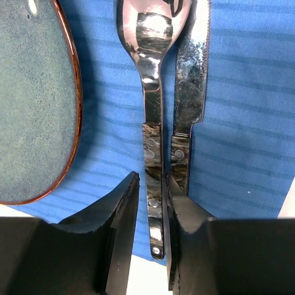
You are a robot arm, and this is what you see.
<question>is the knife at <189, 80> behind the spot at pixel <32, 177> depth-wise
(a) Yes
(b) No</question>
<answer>(b) No</answer>
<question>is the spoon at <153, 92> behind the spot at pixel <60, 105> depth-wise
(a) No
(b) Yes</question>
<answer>(a) No</answer>
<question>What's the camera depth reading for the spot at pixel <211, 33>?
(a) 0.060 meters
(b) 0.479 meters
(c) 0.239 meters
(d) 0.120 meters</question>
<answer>(d) 0.120 meters</answer>
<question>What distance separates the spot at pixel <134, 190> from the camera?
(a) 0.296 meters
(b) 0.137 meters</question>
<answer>(b) 0.137 meters</answer>
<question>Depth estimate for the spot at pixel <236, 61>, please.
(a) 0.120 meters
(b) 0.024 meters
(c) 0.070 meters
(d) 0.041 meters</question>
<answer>(a) 0.120 meters</answer>
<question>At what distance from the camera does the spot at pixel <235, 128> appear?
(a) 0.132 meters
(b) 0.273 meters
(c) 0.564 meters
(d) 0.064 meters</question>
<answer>(a) 0.132 meters</answer>
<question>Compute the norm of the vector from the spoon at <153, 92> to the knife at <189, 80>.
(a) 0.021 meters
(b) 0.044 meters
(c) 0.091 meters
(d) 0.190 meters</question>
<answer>(a) 0.021 meters</answer>
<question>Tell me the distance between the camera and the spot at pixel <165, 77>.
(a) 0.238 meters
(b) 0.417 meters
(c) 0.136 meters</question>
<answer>(c) 0.136 meters</answer>
